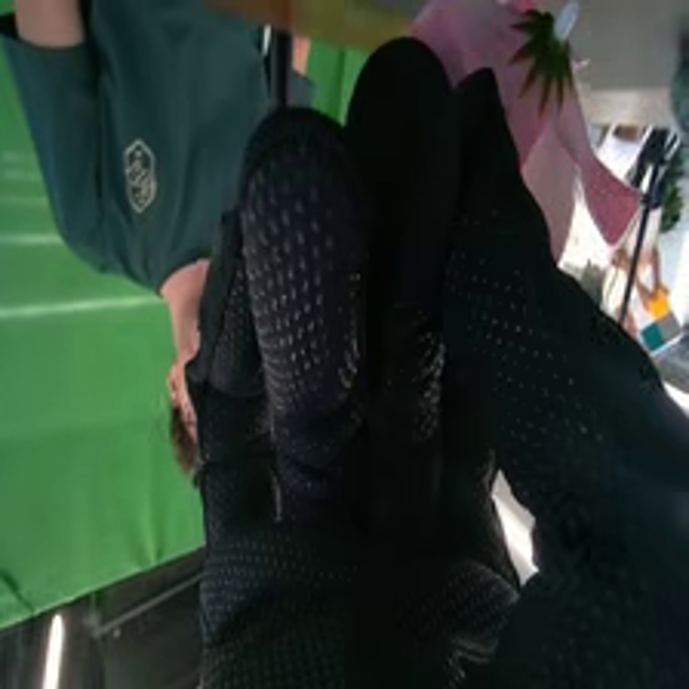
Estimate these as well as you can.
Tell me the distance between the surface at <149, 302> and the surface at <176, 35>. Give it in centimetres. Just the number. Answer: 71.1
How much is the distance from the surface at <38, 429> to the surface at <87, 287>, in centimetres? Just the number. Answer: 28.8
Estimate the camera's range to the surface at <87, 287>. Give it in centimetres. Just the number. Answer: 107.2
